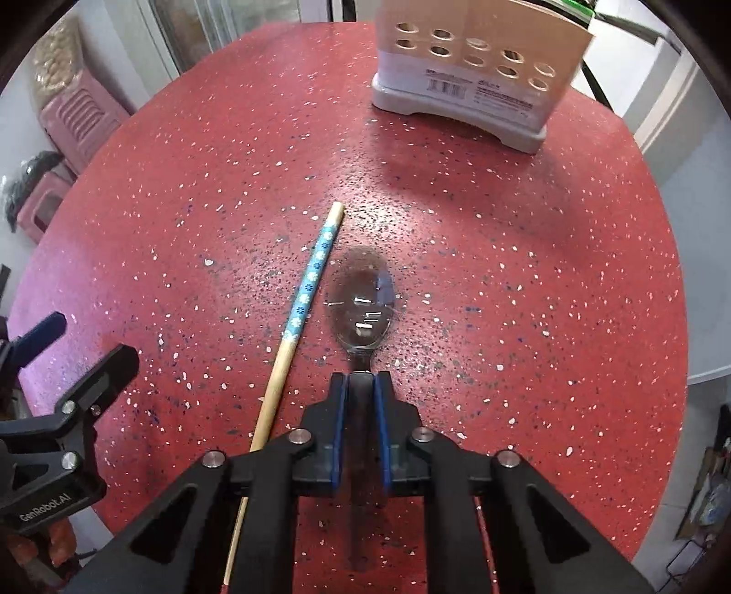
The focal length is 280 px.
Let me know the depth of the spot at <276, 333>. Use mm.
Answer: 138 millimetres
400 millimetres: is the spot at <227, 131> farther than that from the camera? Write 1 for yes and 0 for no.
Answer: 0
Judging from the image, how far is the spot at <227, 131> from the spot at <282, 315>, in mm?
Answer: 190 millimetres
